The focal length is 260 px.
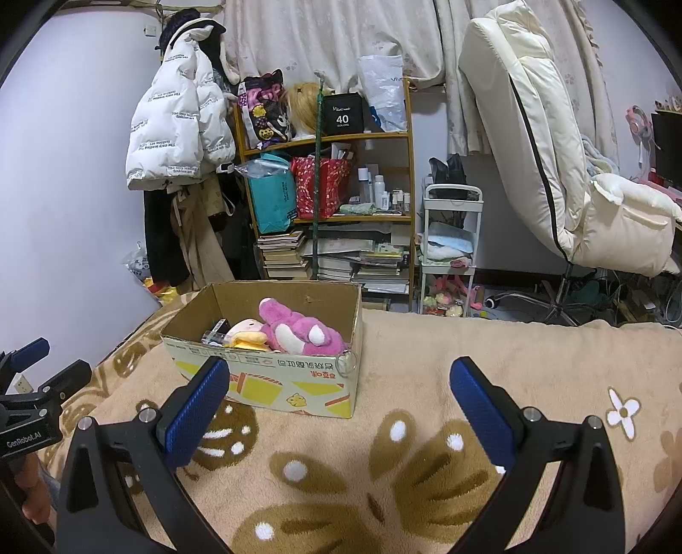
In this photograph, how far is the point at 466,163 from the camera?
1010 mm

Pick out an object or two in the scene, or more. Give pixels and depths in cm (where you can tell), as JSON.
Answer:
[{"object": "yellow plush", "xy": [249, 338], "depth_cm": 27.4}, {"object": "pink plush", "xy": [298, 330], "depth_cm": 26.4}, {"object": "white trolley", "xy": [451, 238], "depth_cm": 89.8}, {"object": "cream reclining chair", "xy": [554, 170]}]

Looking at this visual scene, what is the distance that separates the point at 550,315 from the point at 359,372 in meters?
0.944

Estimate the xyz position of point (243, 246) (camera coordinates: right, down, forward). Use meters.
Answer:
(-0.480, -0.184, 1.246)

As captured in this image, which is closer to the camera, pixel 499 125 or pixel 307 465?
pixel 307 465

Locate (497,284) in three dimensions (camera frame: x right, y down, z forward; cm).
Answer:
(84.8, 1.0, 123.9)

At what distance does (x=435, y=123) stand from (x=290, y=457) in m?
1.275

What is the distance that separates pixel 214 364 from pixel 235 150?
3.520 feet

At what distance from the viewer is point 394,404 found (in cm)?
30.5

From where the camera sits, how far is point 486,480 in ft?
0.617

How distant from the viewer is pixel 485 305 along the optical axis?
1.106m

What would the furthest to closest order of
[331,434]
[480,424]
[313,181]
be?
1. [313,181]
2. [331,434]
3. [480,424]

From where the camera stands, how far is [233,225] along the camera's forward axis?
3.897 feet

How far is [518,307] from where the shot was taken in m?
1.021

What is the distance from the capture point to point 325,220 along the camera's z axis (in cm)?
103.9

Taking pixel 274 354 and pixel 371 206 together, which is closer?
pixel 274 354

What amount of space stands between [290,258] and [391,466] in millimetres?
999

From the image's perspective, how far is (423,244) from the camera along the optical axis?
925 mm
